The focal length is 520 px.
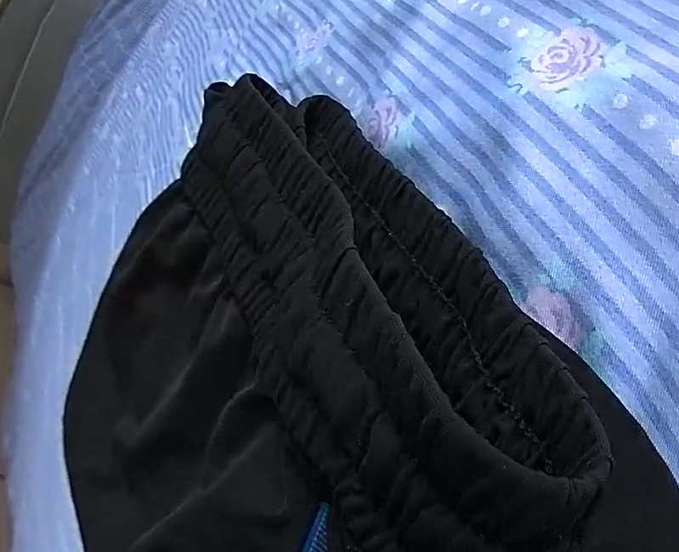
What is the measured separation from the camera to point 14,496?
739mm

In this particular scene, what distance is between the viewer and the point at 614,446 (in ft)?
0.248

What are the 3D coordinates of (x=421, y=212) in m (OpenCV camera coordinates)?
(0.019, -0.015, 0.120)

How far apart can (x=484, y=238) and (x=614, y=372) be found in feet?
0.139

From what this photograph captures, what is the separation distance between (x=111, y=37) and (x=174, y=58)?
0.606 m

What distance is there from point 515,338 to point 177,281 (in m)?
0.127

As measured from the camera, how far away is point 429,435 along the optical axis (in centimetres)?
8.9

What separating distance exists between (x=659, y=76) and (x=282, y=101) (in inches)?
4.76

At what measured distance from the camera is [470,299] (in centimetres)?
10.4

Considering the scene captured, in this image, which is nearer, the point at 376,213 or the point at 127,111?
the point at 376,213

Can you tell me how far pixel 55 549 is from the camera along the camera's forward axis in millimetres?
378

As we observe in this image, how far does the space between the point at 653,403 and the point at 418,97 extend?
0.347ft

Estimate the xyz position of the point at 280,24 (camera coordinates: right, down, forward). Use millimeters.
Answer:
(-34, -130, 248)

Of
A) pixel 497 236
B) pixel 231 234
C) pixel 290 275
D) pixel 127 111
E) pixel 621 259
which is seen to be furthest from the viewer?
pixel 127 111

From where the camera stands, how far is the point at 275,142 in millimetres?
154

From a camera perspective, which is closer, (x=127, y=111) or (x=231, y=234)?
(x=231, y=234)

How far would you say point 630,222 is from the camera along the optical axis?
0.284 feet

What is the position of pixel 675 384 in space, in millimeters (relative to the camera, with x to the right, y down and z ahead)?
(55, 16, 72)

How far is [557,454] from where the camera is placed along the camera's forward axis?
0.082 metres

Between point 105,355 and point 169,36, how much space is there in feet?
1.312

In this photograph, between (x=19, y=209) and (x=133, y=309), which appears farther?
(x=19, y=209)

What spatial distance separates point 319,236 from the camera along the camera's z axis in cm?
13.1

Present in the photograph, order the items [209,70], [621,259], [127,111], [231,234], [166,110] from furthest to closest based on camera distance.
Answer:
1. [127,111]
2. [166,110]
3. [209,70]
4. [231,234]
5. [621,259]
